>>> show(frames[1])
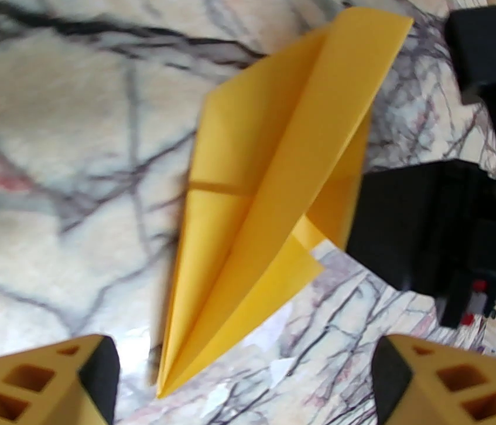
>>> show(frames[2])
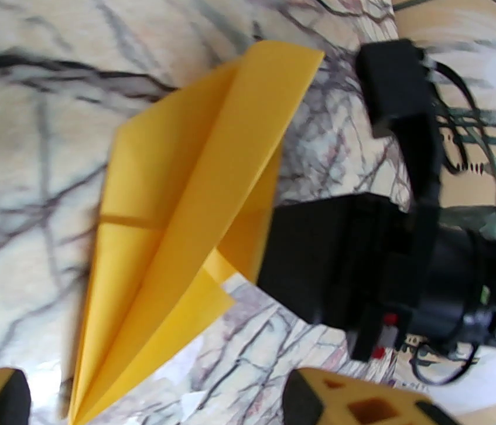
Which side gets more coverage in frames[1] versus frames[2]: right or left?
left
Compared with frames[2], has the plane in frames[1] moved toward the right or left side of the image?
right
